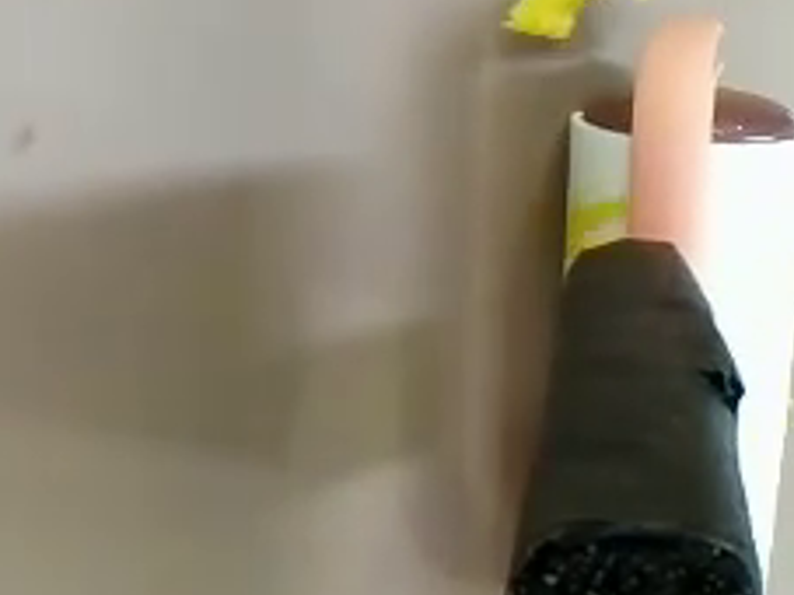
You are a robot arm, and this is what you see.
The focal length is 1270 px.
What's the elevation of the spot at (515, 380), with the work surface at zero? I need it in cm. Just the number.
0.0

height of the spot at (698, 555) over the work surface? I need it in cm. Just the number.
10.5

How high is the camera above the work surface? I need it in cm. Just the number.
14.6

